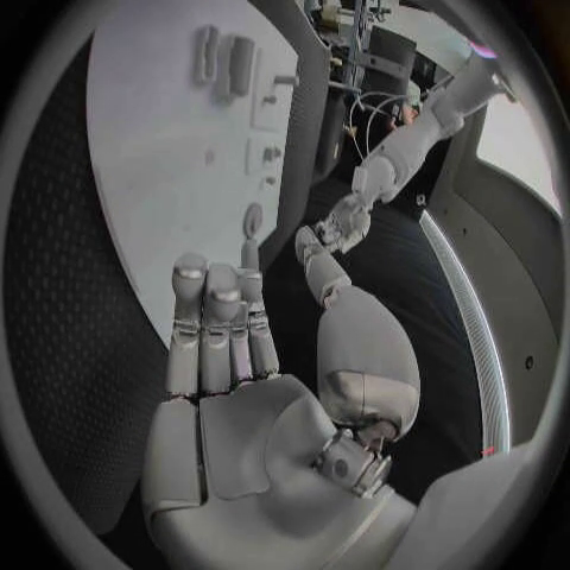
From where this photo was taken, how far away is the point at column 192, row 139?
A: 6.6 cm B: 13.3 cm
B
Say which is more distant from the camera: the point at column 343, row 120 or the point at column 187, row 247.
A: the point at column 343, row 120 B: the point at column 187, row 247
A
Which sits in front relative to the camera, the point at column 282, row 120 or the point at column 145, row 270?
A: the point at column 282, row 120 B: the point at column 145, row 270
B
